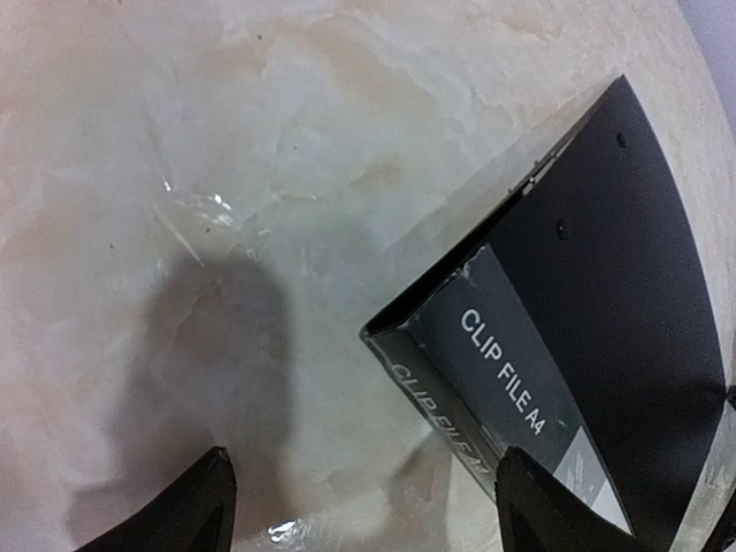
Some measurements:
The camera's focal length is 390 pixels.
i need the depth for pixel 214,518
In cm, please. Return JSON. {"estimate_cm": 7.8}
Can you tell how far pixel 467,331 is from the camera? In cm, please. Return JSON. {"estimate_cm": 10.6}
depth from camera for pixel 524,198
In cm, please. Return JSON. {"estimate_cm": 12.4}
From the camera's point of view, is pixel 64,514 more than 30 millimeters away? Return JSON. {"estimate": true}
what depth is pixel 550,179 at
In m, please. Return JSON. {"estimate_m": 0.132}
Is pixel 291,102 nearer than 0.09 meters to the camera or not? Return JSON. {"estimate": false}
